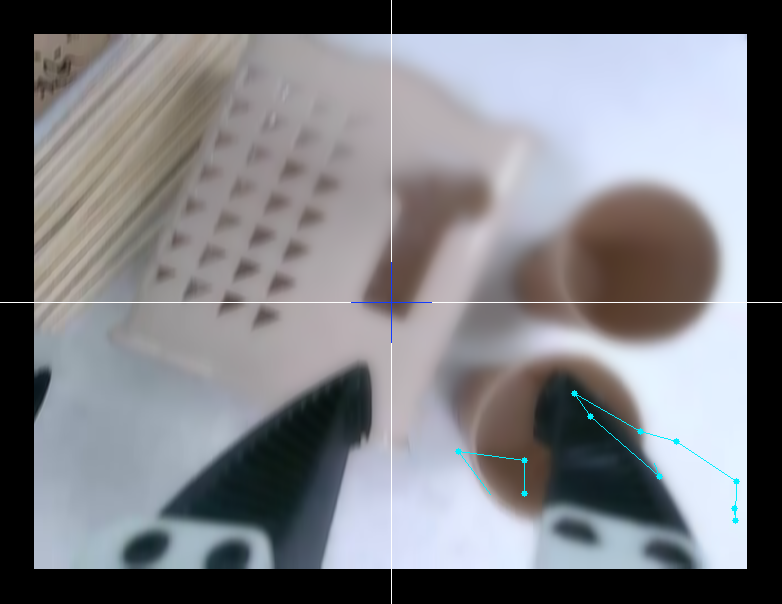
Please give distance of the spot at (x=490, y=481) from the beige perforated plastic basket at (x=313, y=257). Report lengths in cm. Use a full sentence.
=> distance from the spot at (x=490, y=481) to the beige perforated plastic basket at (x=313, y=257) is roughly 12.4 centimeters
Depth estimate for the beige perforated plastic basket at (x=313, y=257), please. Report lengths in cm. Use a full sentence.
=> The distance between the lens and the beige perforated plastic basket at (x=313, y=257) is 22.0 centimeters.
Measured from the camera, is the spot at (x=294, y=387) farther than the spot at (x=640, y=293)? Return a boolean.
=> False
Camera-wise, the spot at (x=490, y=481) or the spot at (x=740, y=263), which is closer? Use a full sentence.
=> Of the spot at (x=490, y=481) and the spot at (x=740, y=263), the camera is closer to the spot at (x=490, y=481).
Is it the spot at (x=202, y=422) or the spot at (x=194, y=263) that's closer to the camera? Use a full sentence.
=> In the depth comparison of the spot at (x=202, y=422) and the spot at (x=194, y=263), the closer one is the spot at (x=194, y=263).
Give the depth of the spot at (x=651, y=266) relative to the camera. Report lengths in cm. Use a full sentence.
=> From the viewpoint of this photo, the spot at (x=651, y=266) is 25.2 centimeters away.
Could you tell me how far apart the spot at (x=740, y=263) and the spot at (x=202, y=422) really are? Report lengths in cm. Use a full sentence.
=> The distance separating the spot at (x=740, y=263) and the spot at (x=202, y=422) is roughly 33.0 centimeters.
